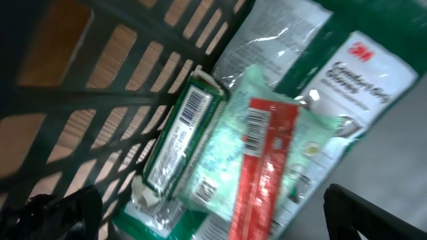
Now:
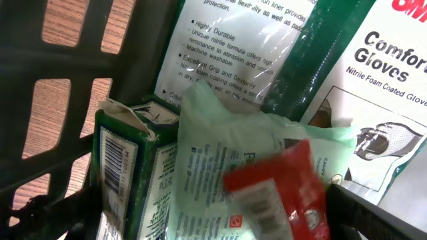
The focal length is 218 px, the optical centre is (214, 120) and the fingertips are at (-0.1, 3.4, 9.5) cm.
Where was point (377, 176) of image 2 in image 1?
[333, 148]
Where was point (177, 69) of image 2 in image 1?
[227, 62]
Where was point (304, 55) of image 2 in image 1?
[299, 67]
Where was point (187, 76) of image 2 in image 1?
[232, 67]
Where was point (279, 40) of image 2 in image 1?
[287, 57]
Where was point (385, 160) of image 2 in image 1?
[338, 139]
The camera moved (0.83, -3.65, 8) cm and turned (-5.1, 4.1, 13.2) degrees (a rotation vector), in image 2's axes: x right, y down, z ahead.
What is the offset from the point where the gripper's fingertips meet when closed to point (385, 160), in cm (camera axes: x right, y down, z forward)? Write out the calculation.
Same point in image 1: (338, 139)
Lens distortion: small
With the camera's turn undone = (338, 139) rotated by (5.1, -4.1, -13.2) degrees = (317, 93)
Parallax in x = 317 − 385 = -68 px
Pixels from centre = 317 − 214 = 103 px
Depth = (focal length × move right − pixels from centre × move ahead) / parallax = (218 × 0.83 − 103 × 8) / (-68) = (180.94 − 824) / (-68) = -643.06 / (-68) = 9.5 cm
Right of the camera ≈ 7.6 cm
Down from the camera ≈ 1.8 cm
Offset = (right, down, depth) − fingertips = (7.6, 1.8, 9.5) − (-0.1, 3.4, 9.5) = (7.7, -1.6, 0.0) cm
Between the fingers? no
